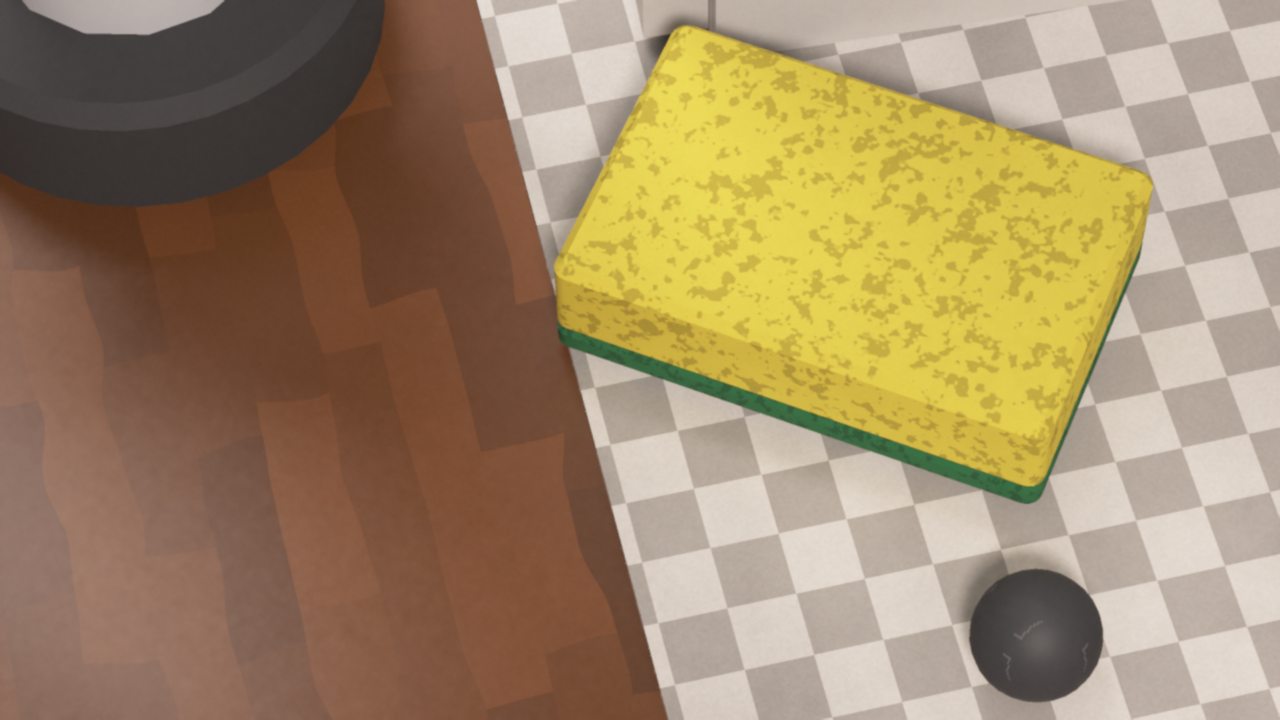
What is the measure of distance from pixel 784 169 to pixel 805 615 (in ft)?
0.30

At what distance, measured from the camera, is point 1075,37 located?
0.80m

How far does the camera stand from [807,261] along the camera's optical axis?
2.423 ft

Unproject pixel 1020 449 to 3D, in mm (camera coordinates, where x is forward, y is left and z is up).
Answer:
(723, -73, -17)

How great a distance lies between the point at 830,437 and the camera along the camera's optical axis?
29.50 inches

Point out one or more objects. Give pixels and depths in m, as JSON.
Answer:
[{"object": "sponge", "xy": [853, 261], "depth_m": 0.738}]

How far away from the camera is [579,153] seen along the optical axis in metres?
0.79

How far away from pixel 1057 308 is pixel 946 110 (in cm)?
5.2

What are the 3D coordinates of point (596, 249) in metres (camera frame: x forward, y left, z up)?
(0.741, 0.009, 0.022)

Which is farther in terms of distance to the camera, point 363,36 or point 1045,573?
point 363,36

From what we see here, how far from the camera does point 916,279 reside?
0.74m

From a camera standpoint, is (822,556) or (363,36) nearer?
(822,556)

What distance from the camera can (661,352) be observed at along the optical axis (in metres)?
0.75

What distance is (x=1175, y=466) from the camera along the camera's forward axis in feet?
2.44

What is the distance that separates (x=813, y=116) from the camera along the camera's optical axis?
757 millimetres

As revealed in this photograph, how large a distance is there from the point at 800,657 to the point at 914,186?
0.10 meters

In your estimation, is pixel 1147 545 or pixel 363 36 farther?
pixel 363 36

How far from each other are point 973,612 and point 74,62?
0.703ft
